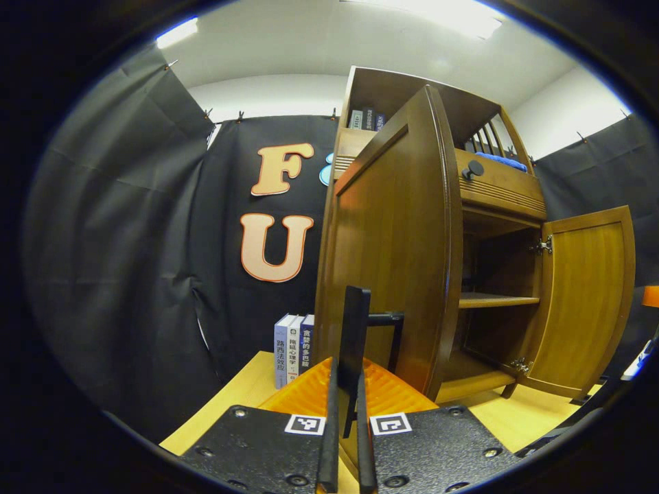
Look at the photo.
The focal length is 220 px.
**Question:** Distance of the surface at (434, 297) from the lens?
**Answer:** 113 millimetres

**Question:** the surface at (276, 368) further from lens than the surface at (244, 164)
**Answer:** no

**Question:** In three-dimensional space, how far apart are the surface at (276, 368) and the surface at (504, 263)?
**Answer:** 755 millimetres

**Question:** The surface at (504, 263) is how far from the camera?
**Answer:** 517 millimetres

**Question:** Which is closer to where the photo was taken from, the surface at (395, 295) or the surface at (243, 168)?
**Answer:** the surface at (395, 295)

